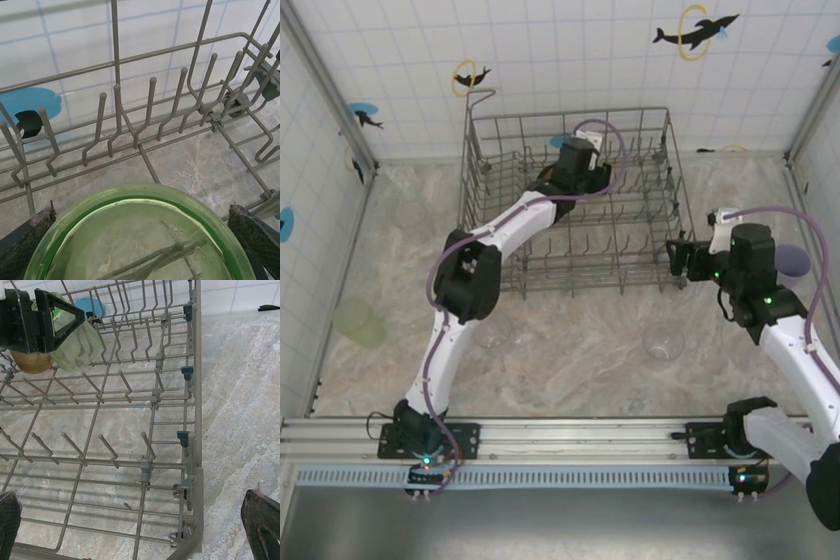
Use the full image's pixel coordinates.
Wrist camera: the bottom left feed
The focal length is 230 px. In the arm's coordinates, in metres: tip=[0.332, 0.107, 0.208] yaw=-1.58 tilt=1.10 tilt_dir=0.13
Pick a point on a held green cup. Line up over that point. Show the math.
Held green cup: pixel (73, 340)
Where the gripper would land: (175, 553)
Error right in the picture: about -0.100 m
Error up in the picture: about 0.252 m
Picture right, in the arm's axes = (cos(yaw), sin(yaw)) = (cos(-1.58), sin(-1.58)) = (-0.009, -1.000)
Picture up, in the arm's axes = (-sin(yaw), cos(yaw)) = (1.000, -0.009)
Move = error right * picture right + error up * picture up = -0.100 * (-0.009, -1.000) + 0.252 * (1.000, -0.009) = (0.253, 0.098) m
New position = tip + move = (0.332, 0.107) + (0.253, 0.098) = (0.585, 0.205) m
Distance to move = sqrt(0.253^2 + 0.098^2) = 0.271 m
Lined up before moving (within 0.02 m)? 0.271 >= 0.02, so no
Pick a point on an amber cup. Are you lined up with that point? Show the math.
Amber cup: pixel (32, 362)
Where the gripper would land: (175, 553)
Error right in the picture: about -0.192 m
Error up in the picture: about 0.269 m
Picture right, in the arm's axes = (cos(yaw), sin(yaw)) = (cos(-1.58), sin(-1.58)) = (-0.009, -1.000)
Picture up, in the arm's axes = (-sin(yaw), cos(yaw)) = (1.000, -0.009)
Move = error right * picture right + error up * picture up = -0.192 * (-0.009, -1.000) + 0.269 * (1.000, -0.009) = (0.271, 0.190) m
New position = tip + move = (0.332, 0.107) + (0.271, 0.190) = (0.603, 0.297) m
Distance to move = sqrt(0.271^2 + 0.190^2) = 0.331 m
Lined up (within 0.02 m)? 0.331 >= 0.02, so no
